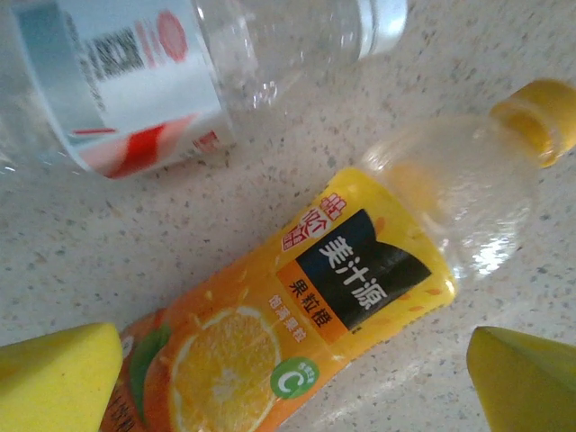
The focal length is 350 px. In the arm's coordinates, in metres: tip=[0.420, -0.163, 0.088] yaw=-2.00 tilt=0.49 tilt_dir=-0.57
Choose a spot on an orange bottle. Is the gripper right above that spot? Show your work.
Orange bottle: pixel (297, 315)
Spot straight below the gripper: (289, 327)
Gap right in the image ~ 0.002 m
Gap up in the image ~ 0.004 m
Image right, in the arm's axes = (cos(yaw), sin(yaw)) = (cos(-2.00), sin(-2.00)) = (-0.416, -0.909)
Image up, in the arm's axes = (-sin(yaw), cos(yaw)) = (0.909, -0.416)
Move = gap right * image right + gap up * image up = 0.002 * (-0.416, -0.909) + 0.004 * (0.909, -0.416) = (0.003, -0.003) m
Goal = tip + move = (0.420, -0.163) + (0.003, -0.003) = (0.423, -0.166) m
Length of the move = sqrt(0.003**2 + (-0.003)**2) = 0.004 m
Lined up (within 0.02 m)? 0.004 < 0.02, so yes
